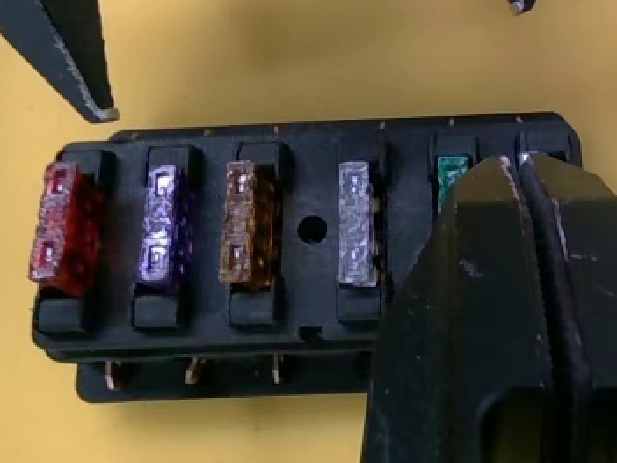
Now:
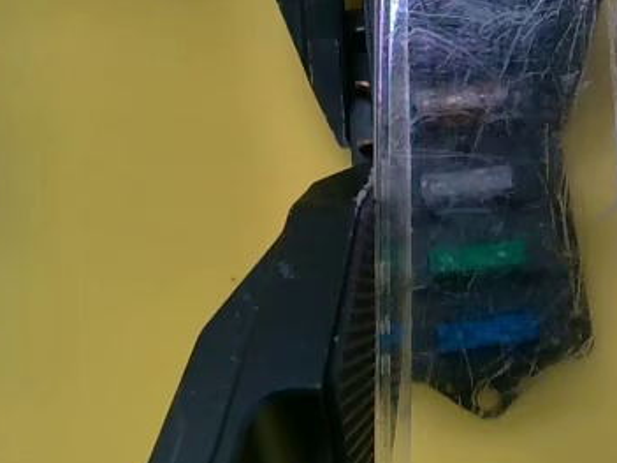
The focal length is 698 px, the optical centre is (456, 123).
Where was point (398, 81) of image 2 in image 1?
moved
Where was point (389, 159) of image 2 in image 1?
moved
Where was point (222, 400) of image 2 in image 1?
on the gripper
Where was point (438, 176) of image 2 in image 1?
moved
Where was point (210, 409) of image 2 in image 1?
on the gripper
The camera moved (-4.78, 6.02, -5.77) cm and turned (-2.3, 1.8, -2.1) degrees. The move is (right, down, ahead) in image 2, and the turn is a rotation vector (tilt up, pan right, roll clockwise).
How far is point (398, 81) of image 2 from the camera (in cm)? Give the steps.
Match in image 1: it moved, so can't triangulate
Estimated depth: about 9.2 cm
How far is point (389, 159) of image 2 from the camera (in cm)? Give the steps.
Match in image 1: it moved, so can't triangulate
Estimated depth: about 8.9 cm
